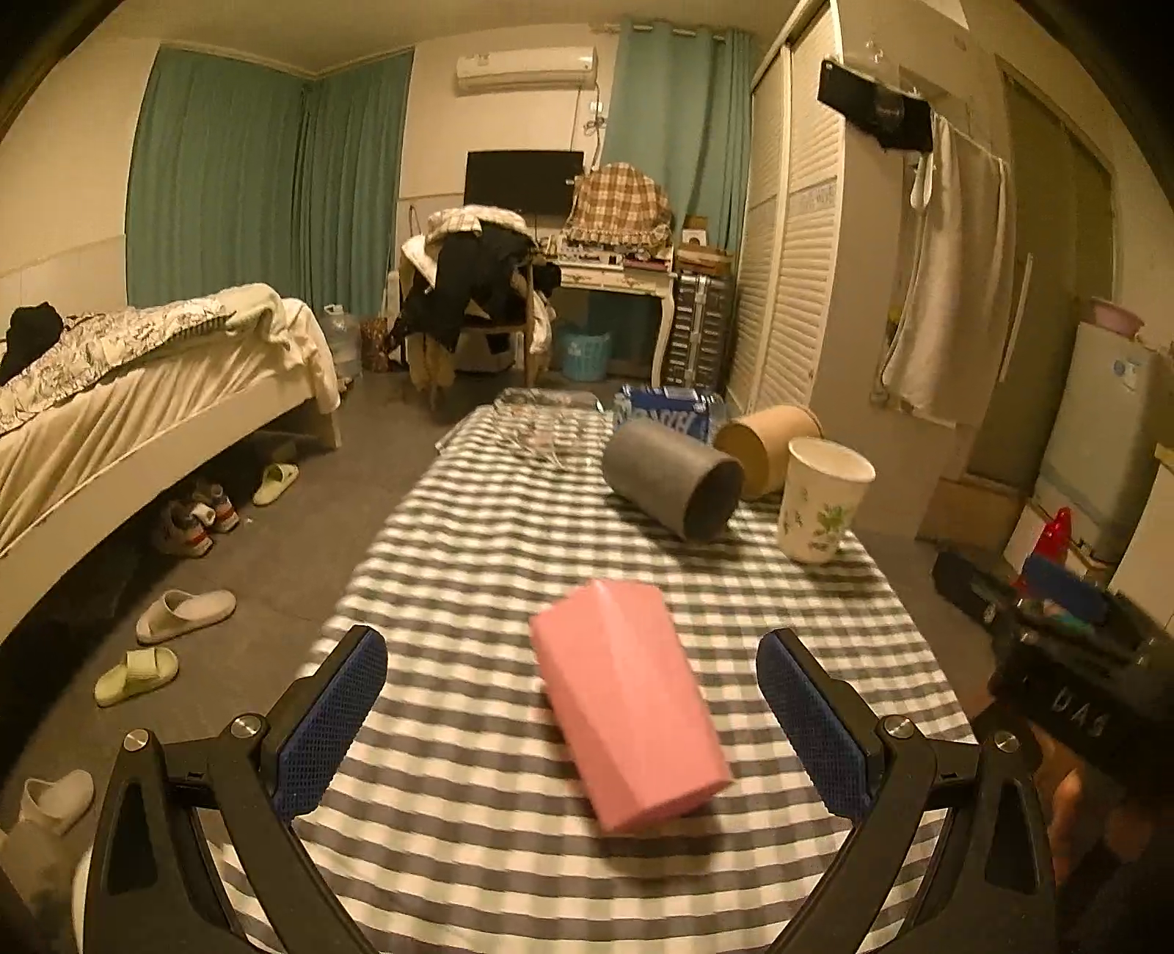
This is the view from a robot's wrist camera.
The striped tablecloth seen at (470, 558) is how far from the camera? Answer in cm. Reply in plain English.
In this image, the depth of the striped tablecloth seen at (470, 558) is roughly 29.9 centimeters.

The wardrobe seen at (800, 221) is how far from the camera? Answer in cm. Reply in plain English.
In this image, the depth of the wardrobe seen at (800, 221) is roughly 137.9 centimeters.

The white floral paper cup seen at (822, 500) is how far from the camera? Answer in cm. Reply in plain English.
In this image, the depth of the white floral paper cup seen at (822, 500) is roughly 28.7 centimeters.

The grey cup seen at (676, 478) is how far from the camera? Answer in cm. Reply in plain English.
In this image, the depth of the grey cup seen at (676, 478) is roughly 30.8 centimeters.

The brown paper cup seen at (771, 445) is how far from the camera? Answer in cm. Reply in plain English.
In this image, the depth of the brown paper cup seen at (771, 445) is roughly 36.2 centimeters.

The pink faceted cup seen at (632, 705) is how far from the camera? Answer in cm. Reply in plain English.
In this image, the depth of the pink faceted cup seen at (632, 705) is roughly 15.1 centimeters.

